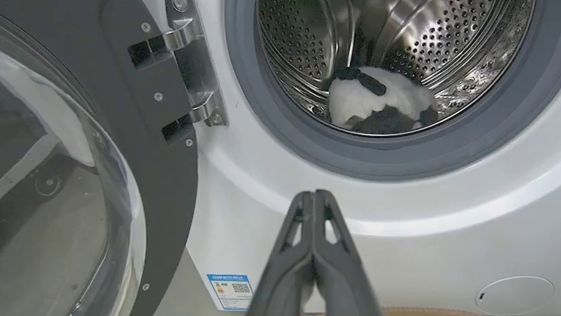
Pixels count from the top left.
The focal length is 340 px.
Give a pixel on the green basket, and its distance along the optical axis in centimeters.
Not in this picture.

what is distance of the plush to the camera
(in centimeters)
51.3 cm.

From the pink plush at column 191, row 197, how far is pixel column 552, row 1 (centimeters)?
Not in this picture.

